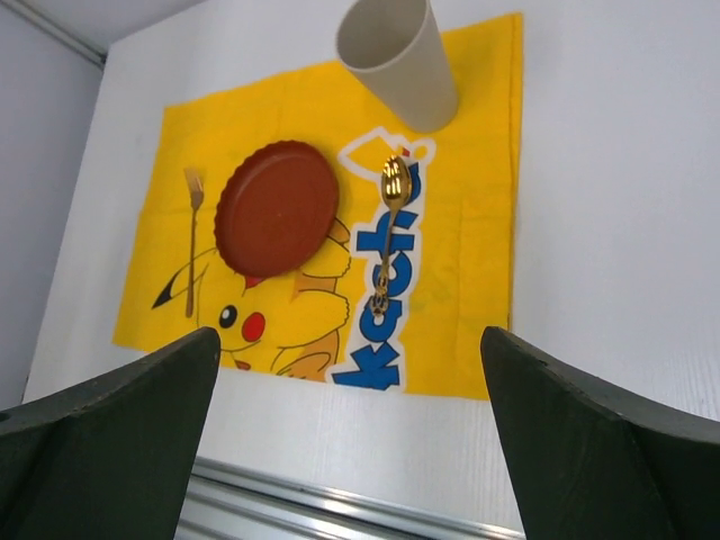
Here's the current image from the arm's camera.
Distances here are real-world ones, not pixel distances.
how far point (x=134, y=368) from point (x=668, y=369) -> 35.7 centimeters
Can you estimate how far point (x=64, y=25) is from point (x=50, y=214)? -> 36.5 centimeters
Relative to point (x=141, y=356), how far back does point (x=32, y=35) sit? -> 21.1 centimeters
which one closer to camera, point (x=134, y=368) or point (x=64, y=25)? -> point (x=134, y=368)
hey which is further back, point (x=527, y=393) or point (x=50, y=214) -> point (x=50, y=214)
